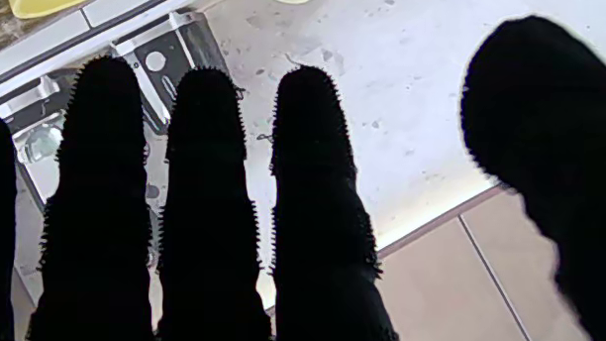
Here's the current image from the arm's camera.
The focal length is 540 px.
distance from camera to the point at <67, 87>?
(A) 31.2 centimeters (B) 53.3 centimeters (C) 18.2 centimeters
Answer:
(B) 53.3 centimeters
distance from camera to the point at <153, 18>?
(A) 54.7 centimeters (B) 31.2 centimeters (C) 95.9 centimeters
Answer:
(A) 54.7 centimeters
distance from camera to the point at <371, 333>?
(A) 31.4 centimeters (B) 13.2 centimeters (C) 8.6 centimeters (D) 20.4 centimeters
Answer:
(C) 8.6 centimeters
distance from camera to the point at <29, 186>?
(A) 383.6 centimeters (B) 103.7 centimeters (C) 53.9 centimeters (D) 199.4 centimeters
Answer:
(C) 53.9 centimeters
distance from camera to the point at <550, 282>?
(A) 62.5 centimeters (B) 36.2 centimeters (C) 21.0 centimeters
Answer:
(A) 62.5 centimeters
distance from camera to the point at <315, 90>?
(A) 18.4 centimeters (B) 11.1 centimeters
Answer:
(B) 11.1 centimeters
